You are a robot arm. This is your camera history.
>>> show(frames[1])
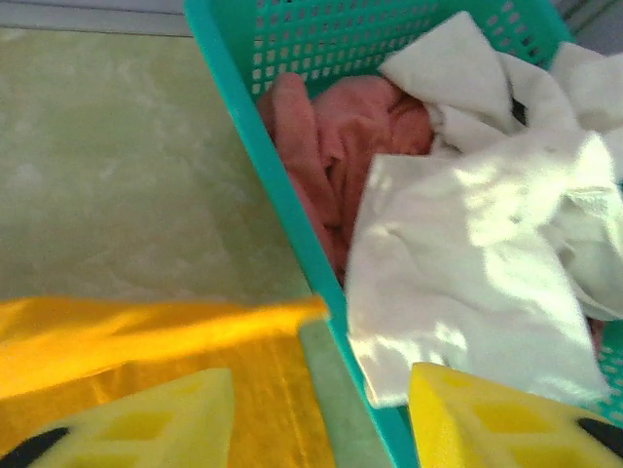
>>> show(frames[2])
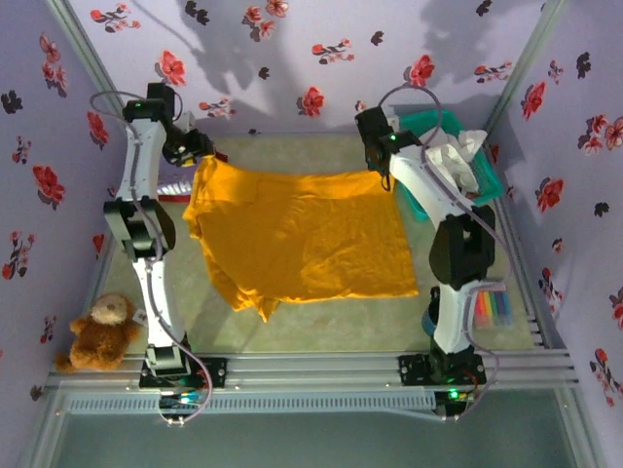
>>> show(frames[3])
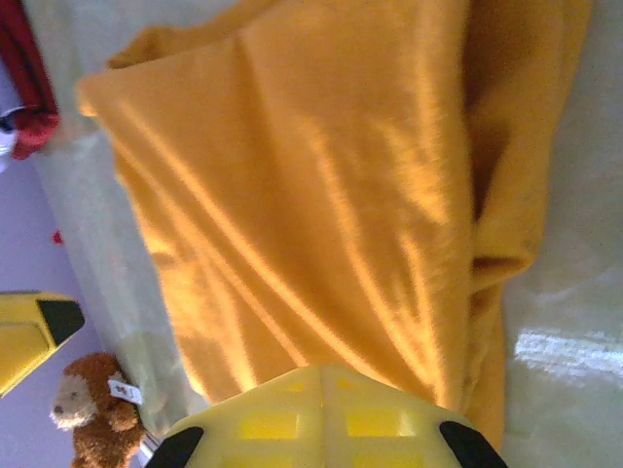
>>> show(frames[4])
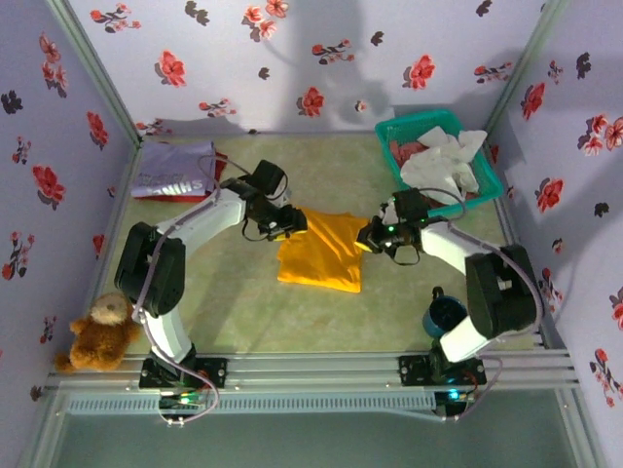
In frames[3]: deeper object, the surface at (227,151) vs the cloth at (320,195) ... the surface at (227,151)
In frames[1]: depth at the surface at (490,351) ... 21.5 centimeters
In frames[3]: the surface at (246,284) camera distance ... 15.3 centimeters
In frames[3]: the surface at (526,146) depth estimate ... 8.8 centimeters
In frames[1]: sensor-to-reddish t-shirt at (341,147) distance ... 23.8 centimeters
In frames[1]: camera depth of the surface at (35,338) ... 21.7 centimeters
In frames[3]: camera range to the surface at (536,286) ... 10.7 centimeters
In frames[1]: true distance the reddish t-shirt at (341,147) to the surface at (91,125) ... 18.2 centimeters
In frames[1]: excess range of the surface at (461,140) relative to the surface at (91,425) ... 19.8 centimeters
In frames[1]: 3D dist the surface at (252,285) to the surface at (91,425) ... 21.0 centimeters
